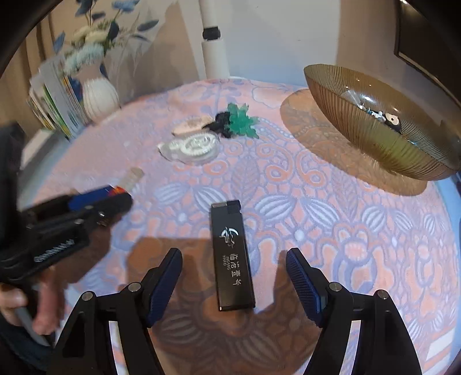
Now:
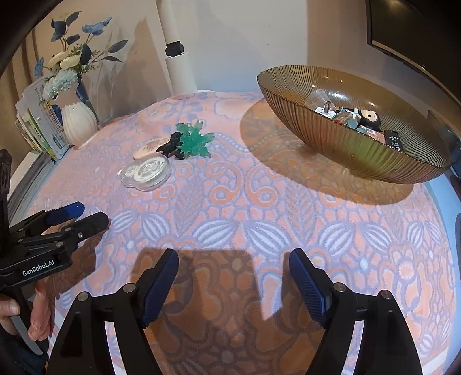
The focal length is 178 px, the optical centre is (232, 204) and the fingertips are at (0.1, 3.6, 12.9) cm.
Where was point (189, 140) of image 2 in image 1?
[238, 120]
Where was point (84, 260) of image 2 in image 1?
[121, 236]
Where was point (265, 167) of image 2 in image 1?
[311, 153]
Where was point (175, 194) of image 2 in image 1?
[229, 169]
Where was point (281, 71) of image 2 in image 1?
[318, 68]
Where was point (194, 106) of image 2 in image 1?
[232, 91]
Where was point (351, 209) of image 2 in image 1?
[382, 196]
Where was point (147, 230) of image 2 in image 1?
[202, 203]
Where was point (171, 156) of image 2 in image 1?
[218, 134]
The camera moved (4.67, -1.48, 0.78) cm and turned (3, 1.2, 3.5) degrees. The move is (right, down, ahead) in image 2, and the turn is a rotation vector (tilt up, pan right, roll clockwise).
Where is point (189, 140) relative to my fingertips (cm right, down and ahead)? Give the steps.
In image 1: (238, 120)
Lens distortion: too large to triangulate
Depth by eye ≈ 19.1 cm
Right of the camera ≈ -5.0 cm
Down from the camera ≈ -7.3 cm
Offset = (right, down, depth) − fingertips = (-5.0, -7.3, 19.1) − (0.1, 3.6, 12.9) = (-5.1, -10.9, 6.2) cm
Is that point where the fingertips would close? no
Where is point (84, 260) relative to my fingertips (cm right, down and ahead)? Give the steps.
In image 1: (121, 236)
Lens distortion: too large to triangulate
Depth by eye ≈ 12.9 cm
Right of the camera ≈ -15.2 cm
Down from the camera ≈ 5.8 cm
Offset = (right, down, depth) − fingertips = (-15.2, 5.8, 12.9) − (0.1, 3.6, 12.9) = (-15.3, 2.2, 0.0) cm
Is that point where the fingertips would close? no
